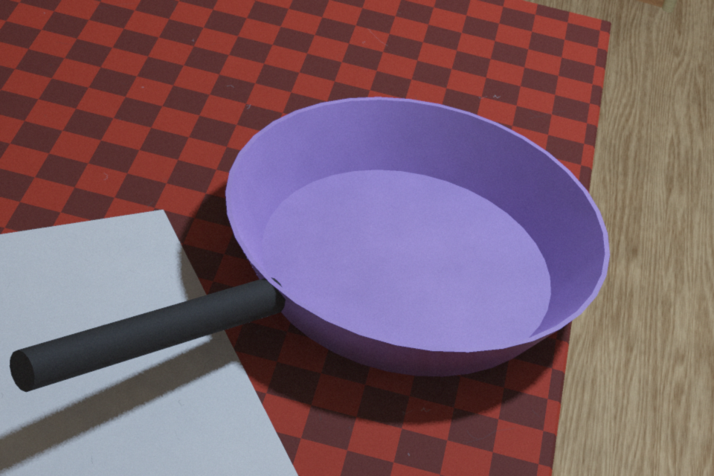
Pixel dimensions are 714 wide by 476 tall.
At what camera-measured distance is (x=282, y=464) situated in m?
0.849

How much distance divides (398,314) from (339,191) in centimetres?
11.8

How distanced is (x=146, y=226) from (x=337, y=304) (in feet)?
0.434

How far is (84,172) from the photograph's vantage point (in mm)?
1010

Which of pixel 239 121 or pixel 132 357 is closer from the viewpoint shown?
pixel 132 357

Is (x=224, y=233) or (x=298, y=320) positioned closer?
(x=298, y=320)

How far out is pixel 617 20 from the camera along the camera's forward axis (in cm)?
257.5

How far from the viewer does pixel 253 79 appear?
1.119m

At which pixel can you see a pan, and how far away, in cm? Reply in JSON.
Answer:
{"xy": [382, 245], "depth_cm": 99.8}

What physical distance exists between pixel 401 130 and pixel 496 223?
9.1 centimetres

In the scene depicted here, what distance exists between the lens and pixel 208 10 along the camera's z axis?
1178 millimetres

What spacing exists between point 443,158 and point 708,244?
1.184m

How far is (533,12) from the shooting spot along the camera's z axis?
1253 mm

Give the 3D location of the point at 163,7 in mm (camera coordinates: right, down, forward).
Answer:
(-145, -173, 1172)

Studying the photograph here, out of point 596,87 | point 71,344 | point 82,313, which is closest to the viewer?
point 71,344

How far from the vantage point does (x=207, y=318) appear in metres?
0.855

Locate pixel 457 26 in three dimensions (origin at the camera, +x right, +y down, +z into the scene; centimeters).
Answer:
(7.9, -16.5, 121.8)

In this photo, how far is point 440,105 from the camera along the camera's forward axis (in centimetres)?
105.4
